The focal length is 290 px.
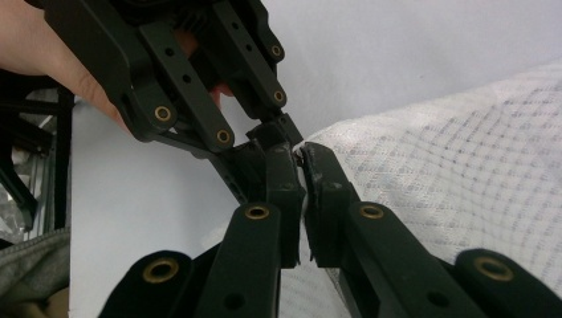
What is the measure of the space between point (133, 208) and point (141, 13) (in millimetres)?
132

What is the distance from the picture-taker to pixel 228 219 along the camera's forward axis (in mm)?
169

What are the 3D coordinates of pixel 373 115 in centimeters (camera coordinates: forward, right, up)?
(17.3, 5.6, 2.6)

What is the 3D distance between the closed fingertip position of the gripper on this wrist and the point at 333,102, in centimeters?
9.0

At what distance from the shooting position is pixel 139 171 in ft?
0.663

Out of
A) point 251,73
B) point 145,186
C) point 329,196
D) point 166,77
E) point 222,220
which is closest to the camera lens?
point 329,196

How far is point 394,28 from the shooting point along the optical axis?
0.201 m

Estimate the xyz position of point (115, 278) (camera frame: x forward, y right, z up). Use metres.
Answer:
(0.171, -0.098, -0.072)

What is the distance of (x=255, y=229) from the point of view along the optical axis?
0.203ft

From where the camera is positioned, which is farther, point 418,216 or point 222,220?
point 222,220

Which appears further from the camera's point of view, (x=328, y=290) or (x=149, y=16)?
(x=328, y=290)

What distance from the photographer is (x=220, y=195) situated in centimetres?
17.8

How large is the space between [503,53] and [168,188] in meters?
0.223

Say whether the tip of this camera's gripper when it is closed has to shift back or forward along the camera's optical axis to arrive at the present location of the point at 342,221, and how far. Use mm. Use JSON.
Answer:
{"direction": "back", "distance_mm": 40}

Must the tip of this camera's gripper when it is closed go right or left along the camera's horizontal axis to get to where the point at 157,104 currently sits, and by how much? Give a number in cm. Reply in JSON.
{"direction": "left", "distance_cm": 4.9}

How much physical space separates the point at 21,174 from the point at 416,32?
4.116ft

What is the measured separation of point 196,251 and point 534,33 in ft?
0.779

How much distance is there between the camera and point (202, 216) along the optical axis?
17.5 cm

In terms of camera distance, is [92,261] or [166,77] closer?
[166,77]

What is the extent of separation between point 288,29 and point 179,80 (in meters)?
0.155

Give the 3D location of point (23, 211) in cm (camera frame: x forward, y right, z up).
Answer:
(92.1, -82.9, -17.0)

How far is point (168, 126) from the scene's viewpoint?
94mm

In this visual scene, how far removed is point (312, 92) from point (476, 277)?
0.160 meters

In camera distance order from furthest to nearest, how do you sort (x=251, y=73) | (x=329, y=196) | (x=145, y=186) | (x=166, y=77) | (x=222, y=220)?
(x=145, y=186) → (x=222, y=220) → (x=251, y=73) → (x=166, y=77) → (x=329, y=196)

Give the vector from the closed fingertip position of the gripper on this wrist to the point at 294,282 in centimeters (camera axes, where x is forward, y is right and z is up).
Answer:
(3.4, -0.2, -5.7)

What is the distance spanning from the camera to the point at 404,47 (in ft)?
0.630

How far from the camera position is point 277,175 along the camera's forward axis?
3.14 inches
